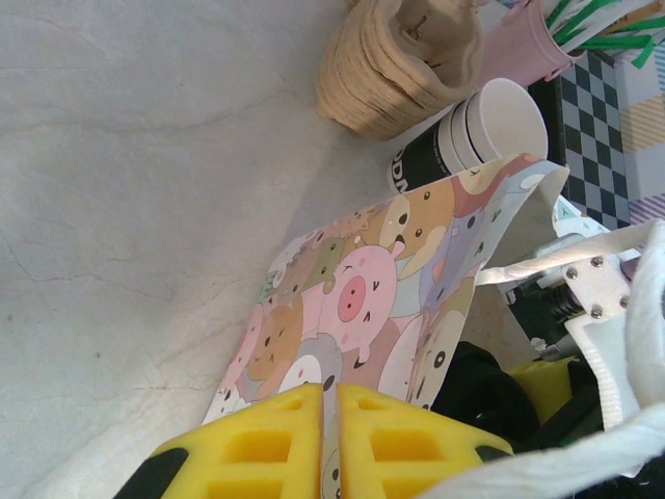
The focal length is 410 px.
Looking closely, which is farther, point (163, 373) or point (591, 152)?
point (591, 152)

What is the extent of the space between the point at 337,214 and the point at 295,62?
0.542 feet

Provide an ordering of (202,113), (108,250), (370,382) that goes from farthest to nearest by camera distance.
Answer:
(202,113) > (108,250) > (370,382)

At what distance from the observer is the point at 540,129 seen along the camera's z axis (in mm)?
369

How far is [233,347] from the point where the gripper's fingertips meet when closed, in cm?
26.7

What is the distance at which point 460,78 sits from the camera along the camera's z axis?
34.0 cm

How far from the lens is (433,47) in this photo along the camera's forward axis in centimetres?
37.2

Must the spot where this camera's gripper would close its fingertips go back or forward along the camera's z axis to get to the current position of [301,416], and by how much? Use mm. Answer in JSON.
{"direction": "back", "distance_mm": 19}

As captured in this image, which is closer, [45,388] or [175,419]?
[45,388]

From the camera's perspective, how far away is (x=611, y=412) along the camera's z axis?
0.135 metres

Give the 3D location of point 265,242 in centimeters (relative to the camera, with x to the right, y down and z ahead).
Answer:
(-5.6, -0.7, 37.5)

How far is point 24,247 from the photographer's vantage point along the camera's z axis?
28.4cm

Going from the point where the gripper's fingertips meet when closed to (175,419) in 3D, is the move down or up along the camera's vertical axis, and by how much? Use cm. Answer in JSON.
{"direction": "down", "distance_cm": 9.5}

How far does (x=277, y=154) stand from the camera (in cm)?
39.6

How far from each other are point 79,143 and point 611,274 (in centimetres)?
34.8

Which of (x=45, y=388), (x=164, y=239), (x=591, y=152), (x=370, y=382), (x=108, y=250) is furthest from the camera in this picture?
(x=591, y=152)

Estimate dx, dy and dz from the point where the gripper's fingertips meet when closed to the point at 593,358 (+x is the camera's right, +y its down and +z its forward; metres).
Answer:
(0.089, 0.001, 0.043)

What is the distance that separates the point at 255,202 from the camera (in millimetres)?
376

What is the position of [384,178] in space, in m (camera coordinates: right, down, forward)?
(0.065, -0.081, 0.457)

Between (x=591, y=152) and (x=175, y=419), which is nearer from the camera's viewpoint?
(x=175, y=419)

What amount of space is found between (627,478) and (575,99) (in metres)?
0.632

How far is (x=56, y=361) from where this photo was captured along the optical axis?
0.282 meters

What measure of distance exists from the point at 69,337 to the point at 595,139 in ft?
2.378

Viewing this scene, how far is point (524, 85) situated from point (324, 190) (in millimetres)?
339

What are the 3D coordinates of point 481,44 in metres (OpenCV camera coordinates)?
(0.135, -0.180, 0.352)

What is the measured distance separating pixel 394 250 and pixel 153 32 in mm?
312

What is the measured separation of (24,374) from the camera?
10.72 inches
